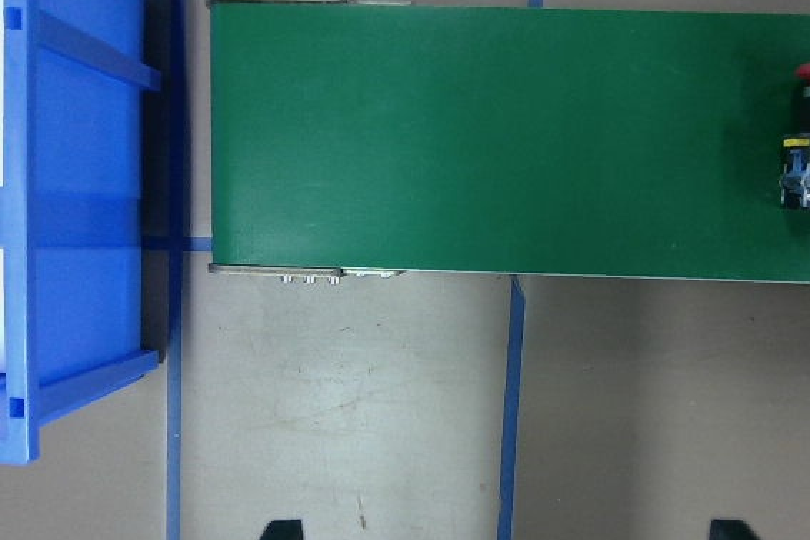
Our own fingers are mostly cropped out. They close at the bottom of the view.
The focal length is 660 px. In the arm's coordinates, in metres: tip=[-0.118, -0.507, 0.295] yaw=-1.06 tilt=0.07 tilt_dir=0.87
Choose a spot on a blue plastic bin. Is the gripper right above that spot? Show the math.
Blue plastic bin: at (77, 77)
Going straight down, the gripper lands at: (493, 356)
Gap right in the picture: about -0.230 m
Gap up in the picture: about 0.173 m
Picture right, in the arm's axes = (cos(yaw), sin(yaw)) = (cos(-1.06), sin(-1.06)) = (0.489, -0.872)
Picture up, in the arm's axes = (-sin(yaw), cos(yaw)) = (0.872, 0.489)
Move = gap right * picture right + gap up * picture up = -0.230 * (0.489, -0.872) + 0.173 * (0.872, 0.489) = (0.038, 0.285) m
New position = tip + move = (-0.118, -0.507) + (0.038, 0.285) = (-0.080, -0.222) m
Distance to move = sqrt(0.038^2 + 0.285^2) = 0.288 m
Lined up (within 0.02 m)? 0.288 >= 0.02, so no
